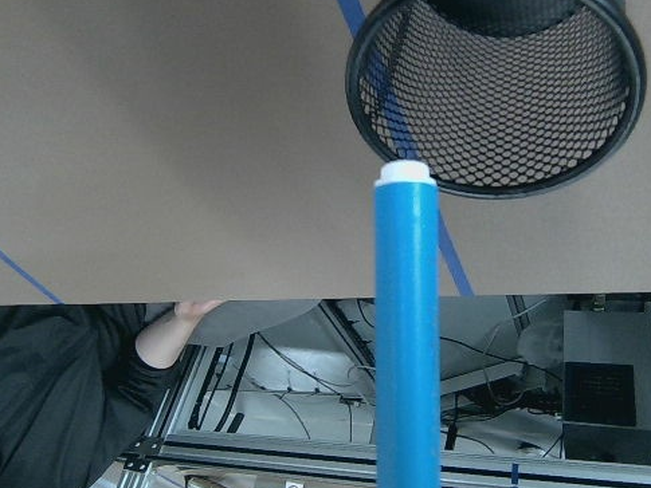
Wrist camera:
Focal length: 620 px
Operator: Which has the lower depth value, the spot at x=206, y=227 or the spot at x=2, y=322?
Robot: spot at x=206, y=227
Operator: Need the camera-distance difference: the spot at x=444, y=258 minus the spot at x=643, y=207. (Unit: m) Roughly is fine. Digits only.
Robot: 0.08
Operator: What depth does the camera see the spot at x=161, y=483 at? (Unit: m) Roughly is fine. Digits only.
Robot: 1.34
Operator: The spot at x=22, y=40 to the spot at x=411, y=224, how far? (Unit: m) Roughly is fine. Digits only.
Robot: 0.32
